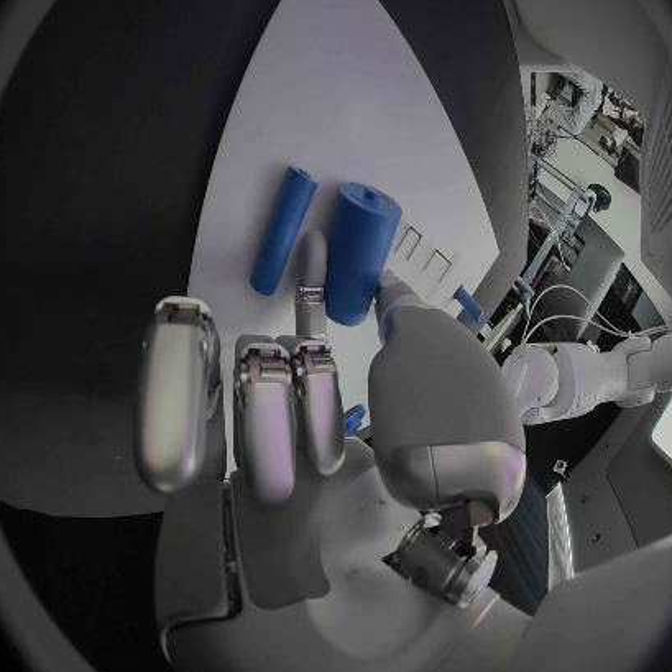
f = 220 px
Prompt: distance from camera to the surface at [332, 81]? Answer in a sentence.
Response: The surface at [332, 81] sits 6.9 centimeters from the camera.

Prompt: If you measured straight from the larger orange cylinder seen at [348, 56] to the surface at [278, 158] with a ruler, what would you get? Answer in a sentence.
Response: I can't tell, because I don't see any larger orange cylinder.

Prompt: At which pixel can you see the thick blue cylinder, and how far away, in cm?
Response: [360, 248], 9.9 centimeters

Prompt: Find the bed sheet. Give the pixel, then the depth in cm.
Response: The camera can't see the bed sheet from here.

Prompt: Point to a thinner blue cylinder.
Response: [283, 225]

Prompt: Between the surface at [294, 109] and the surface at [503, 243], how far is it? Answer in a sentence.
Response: A string stretched from the surface at [503, 243] to the surface at [294, 109] would measure 38.4 centimeters.

